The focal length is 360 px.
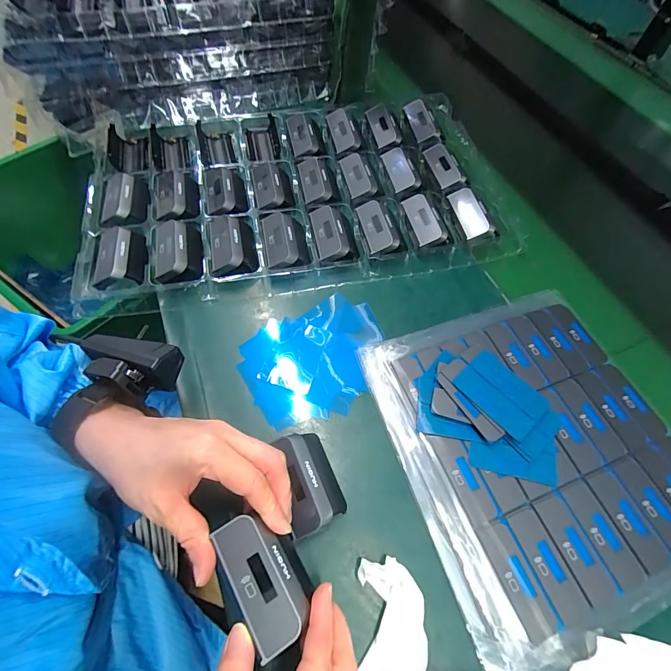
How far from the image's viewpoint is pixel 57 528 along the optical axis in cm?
20.4

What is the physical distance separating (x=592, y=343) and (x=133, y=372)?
421 millimetres

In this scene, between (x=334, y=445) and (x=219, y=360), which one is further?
(x=219, y=360)

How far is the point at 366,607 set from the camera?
26.1 centimetres

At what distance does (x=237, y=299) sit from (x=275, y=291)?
4.1 centimetres

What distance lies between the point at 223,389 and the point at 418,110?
483 millimetres

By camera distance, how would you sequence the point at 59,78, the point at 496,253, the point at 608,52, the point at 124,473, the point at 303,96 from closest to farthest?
1. the point at 124,473
2. the point at 496,253
3. the point at 59,78
4. the point at 303,96
5. the point at 608,52

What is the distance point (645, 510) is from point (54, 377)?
1.492 feet

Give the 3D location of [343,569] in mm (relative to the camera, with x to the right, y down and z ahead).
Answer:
(6, 176, 273)

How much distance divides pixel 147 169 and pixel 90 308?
21.1cm

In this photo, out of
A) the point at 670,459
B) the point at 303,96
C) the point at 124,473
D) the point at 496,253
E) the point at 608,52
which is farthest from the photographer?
the point at 608,52

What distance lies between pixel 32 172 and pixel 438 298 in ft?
2.943

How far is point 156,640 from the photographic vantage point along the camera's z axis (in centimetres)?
34.0

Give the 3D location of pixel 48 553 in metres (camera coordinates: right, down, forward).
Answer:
(-0.148, 0.113, 0.187)

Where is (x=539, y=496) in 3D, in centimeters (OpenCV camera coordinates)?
(16.2, 12.9, 29.0)

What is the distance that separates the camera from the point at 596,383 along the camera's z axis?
0.342 metres

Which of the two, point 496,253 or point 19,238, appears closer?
point 496,253

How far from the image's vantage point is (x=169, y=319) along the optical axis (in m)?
0.379

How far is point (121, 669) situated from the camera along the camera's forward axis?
0.312 m

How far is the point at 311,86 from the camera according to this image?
592mm

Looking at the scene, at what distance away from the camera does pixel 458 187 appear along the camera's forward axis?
0.464 meters

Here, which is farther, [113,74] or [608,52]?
[608,52]

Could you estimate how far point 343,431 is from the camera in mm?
327
